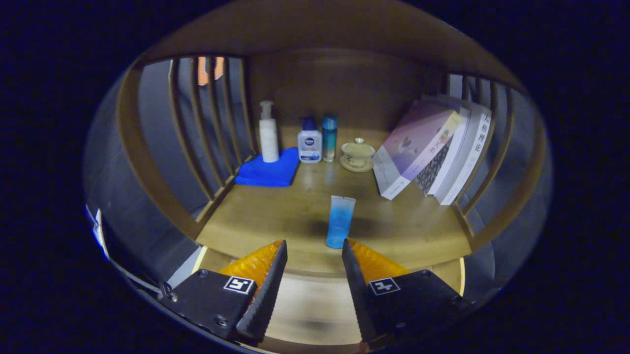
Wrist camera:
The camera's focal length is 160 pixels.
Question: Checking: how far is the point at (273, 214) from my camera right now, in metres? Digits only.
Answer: 0.269

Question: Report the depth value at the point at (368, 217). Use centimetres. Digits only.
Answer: 26.5

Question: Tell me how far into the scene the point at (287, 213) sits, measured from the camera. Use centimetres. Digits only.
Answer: 27.3

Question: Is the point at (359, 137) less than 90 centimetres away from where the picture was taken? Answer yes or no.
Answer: yes

